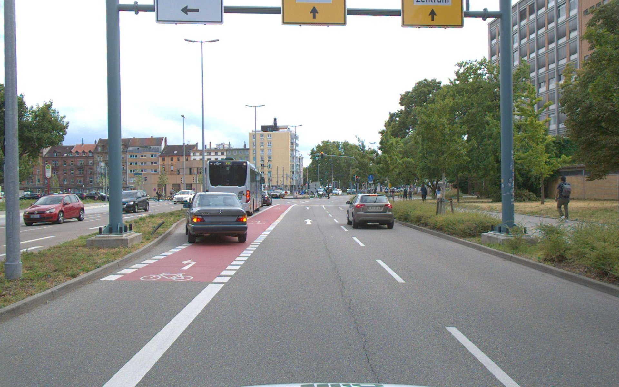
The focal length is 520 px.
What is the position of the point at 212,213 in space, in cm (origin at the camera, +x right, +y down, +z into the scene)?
(-277, 60, 1417)

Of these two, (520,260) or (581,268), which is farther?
(520,260)

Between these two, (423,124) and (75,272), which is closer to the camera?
(75,272)

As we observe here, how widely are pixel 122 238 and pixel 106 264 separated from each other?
10.1 ft

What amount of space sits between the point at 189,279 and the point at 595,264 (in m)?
6.98

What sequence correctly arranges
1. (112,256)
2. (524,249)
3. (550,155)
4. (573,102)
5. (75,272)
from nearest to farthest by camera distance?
(75,272) < (112,256) < (524,249) < (573,102) < (550,155)

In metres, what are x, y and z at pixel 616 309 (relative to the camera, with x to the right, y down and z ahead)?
(3.95, 1.49, 6.81)

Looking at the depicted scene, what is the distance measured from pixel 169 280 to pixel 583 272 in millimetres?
7382

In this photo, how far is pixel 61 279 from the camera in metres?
8.35

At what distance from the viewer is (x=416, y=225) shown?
2227 cm

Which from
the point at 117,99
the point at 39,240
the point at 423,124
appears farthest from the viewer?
the point at 423,124

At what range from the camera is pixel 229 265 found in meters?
10.7

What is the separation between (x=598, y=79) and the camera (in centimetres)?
809

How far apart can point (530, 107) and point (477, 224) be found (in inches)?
923

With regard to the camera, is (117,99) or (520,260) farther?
(117,99)

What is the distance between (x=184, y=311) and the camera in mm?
6618

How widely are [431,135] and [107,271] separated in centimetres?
1488

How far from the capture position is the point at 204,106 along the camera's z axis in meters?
39.7

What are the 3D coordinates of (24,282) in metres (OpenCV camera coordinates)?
(-4.41, 1.34, 7.90)

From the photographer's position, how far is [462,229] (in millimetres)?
16595

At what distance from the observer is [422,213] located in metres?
22.8

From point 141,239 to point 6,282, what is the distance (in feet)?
19.8

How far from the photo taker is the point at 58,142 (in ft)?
168
